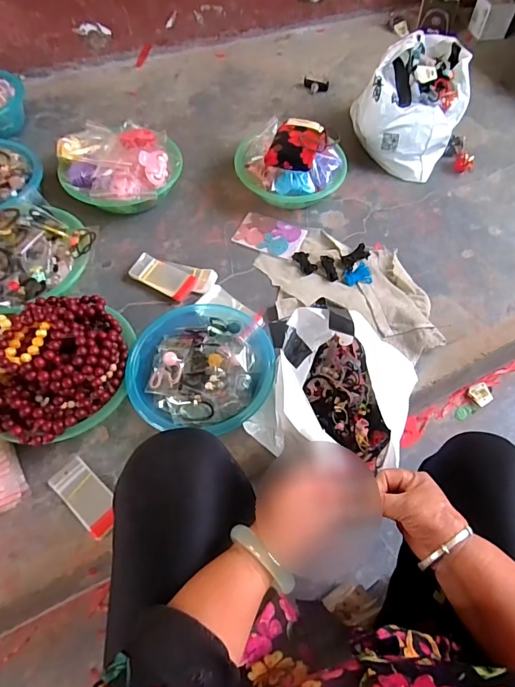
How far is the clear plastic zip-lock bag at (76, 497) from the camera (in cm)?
62.1
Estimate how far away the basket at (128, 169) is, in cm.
88.1
